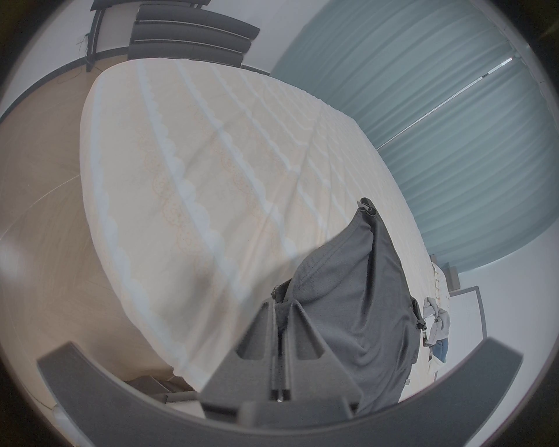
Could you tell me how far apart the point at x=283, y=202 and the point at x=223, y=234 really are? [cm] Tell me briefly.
Roughly 8.7 cm in a straight line.

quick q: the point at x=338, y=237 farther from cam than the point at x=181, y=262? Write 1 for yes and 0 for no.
1

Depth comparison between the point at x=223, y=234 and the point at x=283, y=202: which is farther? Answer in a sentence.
The more distant is the point at x=283, y=202.

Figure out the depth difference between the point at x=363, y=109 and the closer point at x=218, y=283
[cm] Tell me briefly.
By about 100.6 cm.

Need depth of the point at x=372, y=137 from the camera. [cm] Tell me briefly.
Looks like 119.6 cm.

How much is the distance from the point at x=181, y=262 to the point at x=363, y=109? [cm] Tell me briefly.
Close to 175.8 cm.

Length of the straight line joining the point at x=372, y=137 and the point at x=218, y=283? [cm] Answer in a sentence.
My estimate is 168.7 cm.

